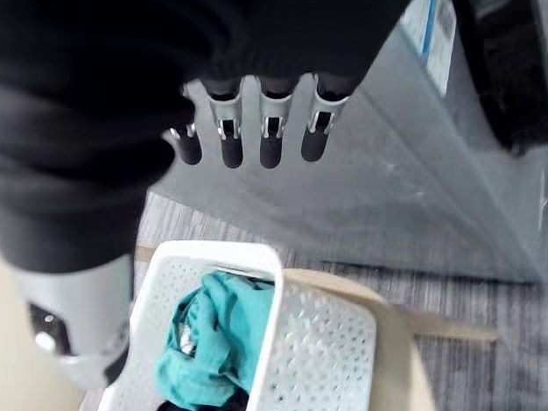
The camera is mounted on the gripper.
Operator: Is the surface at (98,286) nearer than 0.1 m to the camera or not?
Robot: yes
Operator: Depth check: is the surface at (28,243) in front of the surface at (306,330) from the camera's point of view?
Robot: yes
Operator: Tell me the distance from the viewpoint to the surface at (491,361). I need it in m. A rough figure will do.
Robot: I'd estimate 0.64 m.
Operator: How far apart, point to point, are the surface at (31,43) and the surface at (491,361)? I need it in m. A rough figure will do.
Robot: It's about 0.91 m.
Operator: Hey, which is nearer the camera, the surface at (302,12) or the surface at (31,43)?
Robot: The surface at (31,43) sits closer.
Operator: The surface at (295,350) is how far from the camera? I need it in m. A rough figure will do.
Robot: 0.24 m or so.
